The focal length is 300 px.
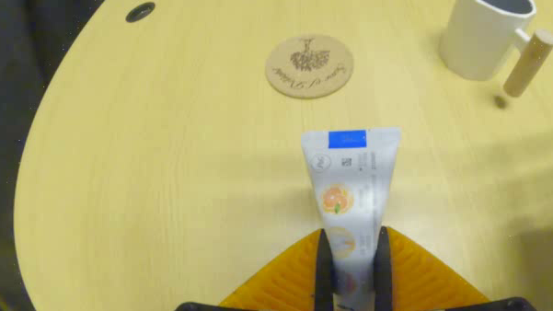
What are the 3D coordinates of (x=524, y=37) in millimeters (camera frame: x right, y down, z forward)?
(205, -108, 162)

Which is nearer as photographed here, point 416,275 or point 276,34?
point 416,275

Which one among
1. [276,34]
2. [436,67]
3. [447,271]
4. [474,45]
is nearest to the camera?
[447,271]

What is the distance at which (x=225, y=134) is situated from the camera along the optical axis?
0.27m

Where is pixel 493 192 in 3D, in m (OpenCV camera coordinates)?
(0.175, 0.043, 0.195)

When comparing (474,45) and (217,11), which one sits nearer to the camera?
(474,45)

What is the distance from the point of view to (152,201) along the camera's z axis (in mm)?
249

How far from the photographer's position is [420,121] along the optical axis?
0.24 m

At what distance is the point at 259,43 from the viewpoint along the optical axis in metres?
0.33

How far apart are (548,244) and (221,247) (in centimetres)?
27.2

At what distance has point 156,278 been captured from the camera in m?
0.22

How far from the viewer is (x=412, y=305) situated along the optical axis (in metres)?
0.08

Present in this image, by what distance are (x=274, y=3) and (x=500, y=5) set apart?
0.30 m

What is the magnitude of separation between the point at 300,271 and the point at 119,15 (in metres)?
0.56

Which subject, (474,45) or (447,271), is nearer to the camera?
(447,271)

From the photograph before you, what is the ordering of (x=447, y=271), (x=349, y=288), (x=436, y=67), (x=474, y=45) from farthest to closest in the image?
1. (x=436, y=67)
2. (x=474, y=45)
3. (x=349, y=288)
4. (x=447, y=271)

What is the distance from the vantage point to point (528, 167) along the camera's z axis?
19.4 cm

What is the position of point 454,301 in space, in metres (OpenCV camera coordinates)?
(0.054, 0.060, 0.075)

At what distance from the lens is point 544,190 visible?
0.18 m

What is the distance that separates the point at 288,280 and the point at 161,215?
0.564 ft

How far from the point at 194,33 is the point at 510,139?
40.3 cm

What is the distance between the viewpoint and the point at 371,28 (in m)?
0.31

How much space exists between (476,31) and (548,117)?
0.453ft
